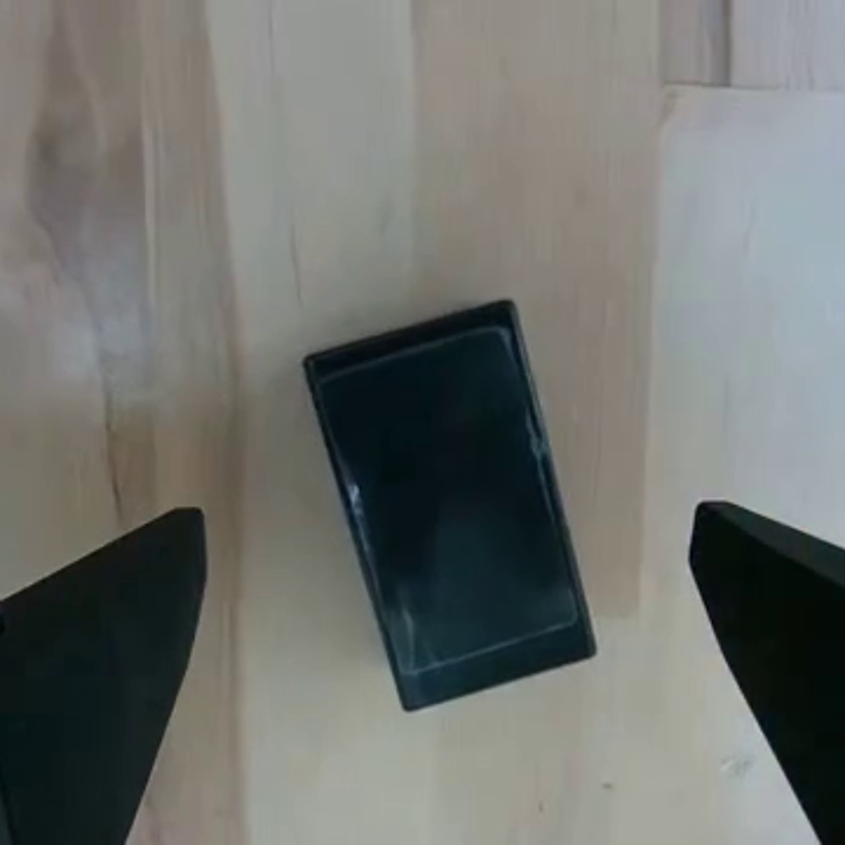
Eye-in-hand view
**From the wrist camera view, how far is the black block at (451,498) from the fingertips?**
Estimated at 1.3 cm.

